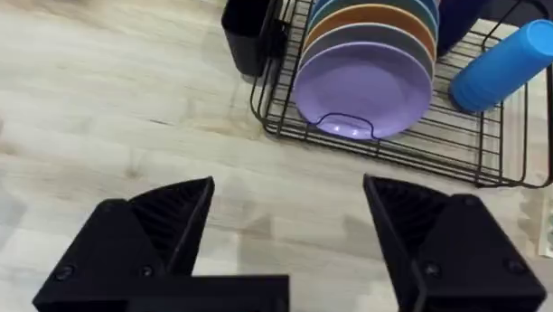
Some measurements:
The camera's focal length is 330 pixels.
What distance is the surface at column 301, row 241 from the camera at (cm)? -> About 45.9 cm from the camera.
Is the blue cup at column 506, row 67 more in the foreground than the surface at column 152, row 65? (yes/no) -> Yes
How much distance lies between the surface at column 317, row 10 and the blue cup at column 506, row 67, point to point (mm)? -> Looks like 259 mm.
